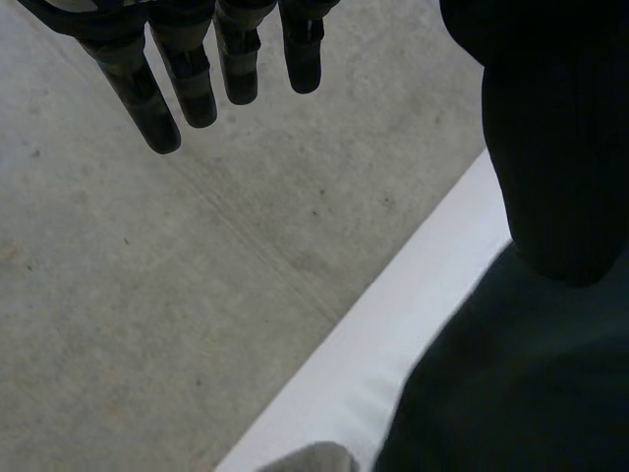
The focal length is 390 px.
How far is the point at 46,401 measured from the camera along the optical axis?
499 millimetres

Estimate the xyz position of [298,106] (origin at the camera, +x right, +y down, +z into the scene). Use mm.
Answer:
(-29, -227, 659)

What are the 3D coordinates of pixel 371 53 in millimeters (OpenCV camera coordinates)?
(103, -346, 716)

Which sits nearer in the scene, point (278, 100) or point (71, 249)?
point (71, 249)

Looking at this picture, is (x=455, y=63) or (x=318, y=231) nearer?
(x=318, y=231)

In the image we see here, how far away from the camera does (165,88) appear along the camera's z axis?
0.597 m

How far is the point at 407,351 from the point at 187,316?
0.334 meters

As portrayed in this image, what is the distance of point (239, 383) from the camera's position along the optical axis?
570mm

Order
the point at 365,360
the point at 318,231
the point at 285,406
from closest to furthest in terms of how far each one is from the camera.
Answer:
the point at 365,360 → the point at 285,406 → the point at 318,231

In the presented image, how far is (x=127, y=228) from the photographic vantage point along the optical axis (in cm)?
55.5

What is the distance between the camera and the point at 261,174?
62.4 centimetres

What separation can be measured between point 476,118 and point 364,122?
24.8cm

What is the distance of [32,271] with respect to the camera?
514 mm

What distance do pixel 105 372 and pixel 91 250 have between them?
169 mm

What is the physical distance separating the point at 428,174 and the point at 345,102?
200 mm

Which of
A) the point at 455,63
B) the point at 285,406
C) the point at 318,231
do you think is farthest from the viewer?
the point at 455,63

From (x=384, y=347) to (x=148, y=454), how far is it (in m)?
0.367

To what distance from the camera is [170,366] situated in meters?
0.547

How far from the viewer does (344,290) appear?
637 mm

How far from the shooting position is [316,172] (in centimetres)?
65.2

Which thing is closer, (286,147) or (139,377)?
(139,377)

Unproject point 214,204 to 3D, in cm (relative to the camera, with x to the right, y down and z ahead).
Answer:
(-15.6, -5.5, 59.6)

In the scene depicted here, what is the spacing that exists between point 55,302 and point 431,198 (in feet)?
2.029
